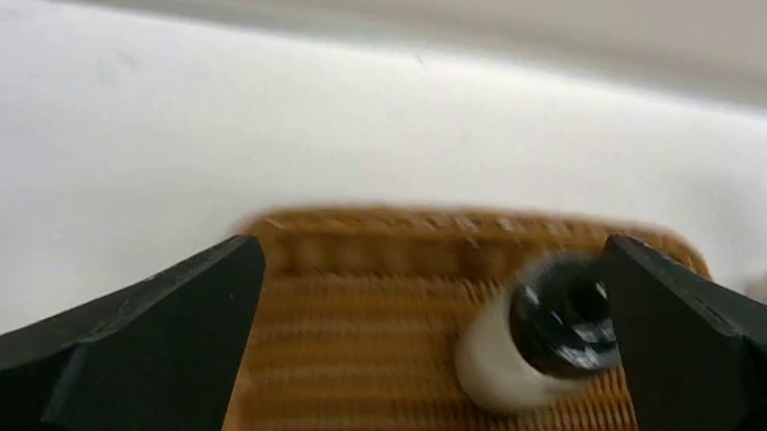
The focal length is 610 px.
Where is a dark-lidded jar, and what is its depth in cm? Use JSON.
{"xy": [534, 346], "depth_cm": 28.1}
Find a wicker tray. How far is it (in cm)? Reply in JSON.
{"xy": [352, 294], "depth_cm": 37.1}
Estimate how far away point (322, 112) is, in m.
0.452
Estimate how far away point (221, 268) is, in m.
0.125
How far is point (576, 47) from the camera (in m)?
0.551
